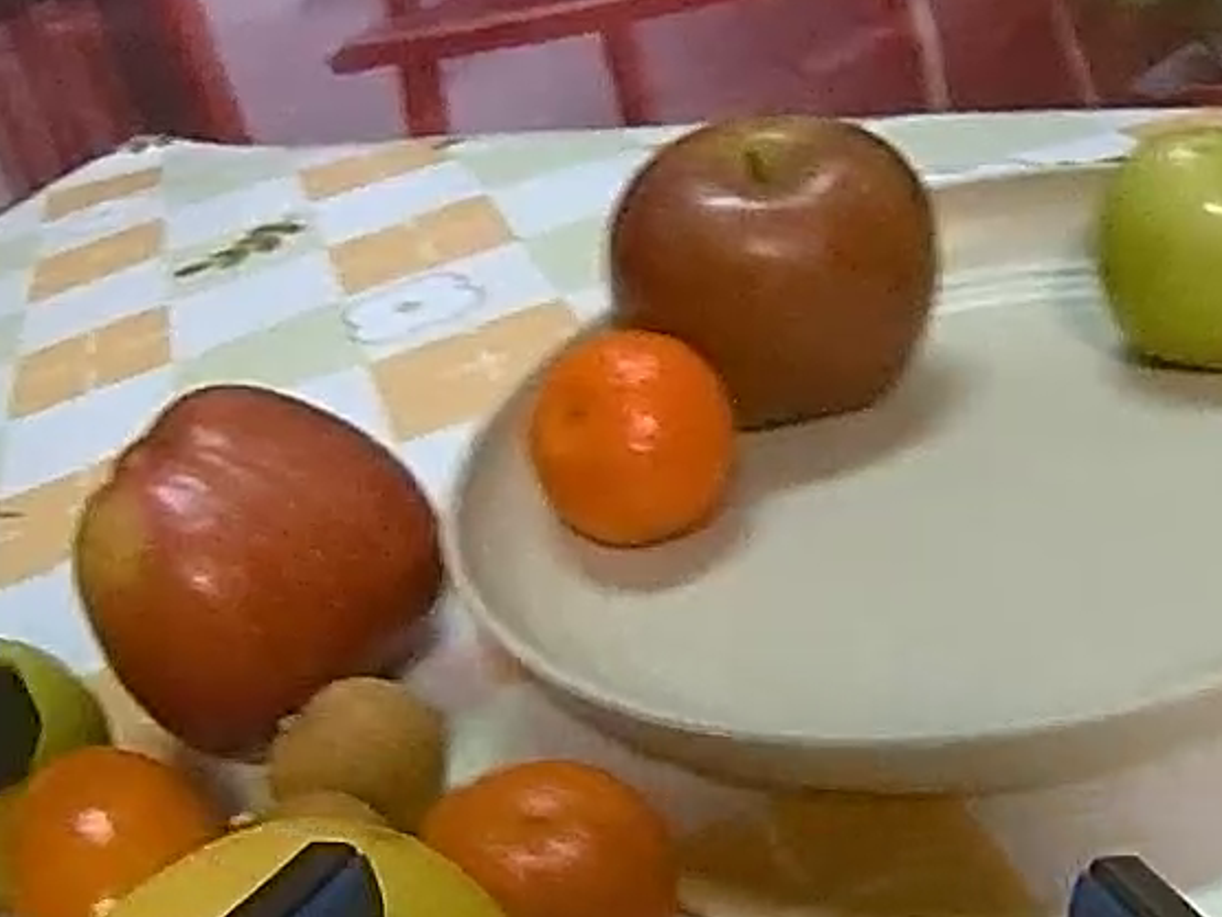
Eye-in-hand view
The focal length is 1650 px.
**Question:** If this photo were flipped upside down, would the green fruit at 1198,225 appear above the red apple at 258,561?
(A) no (B) yes
**Answer:** A

**Question:** Should the camera pan left to bring the beige plate at 1051,561 to the centre of the shot?
(A) no (B) yes
**Answer:** A

**Question:** When pixel columns are numbered from the left, which object has the smaller column index, the red apple at 258,561 or the green fruit at 1198,225?
(A) the red apple (B) the green fruit
**Answer:** A

**Question:** A vertical partition drawn in the image halfway between the green fruit at 1198,225 and the red apple at 258,561 splits the picture in two. Which part holds the red apple at 258,561: left or right?
(A) right (B) left
**Answer:** B

**Question:** If the hand sits mid-frame, which side of it, right or left, has more room to spare because of the beige plate at 1051,561?
(A) left (B) right
**Answer:** A

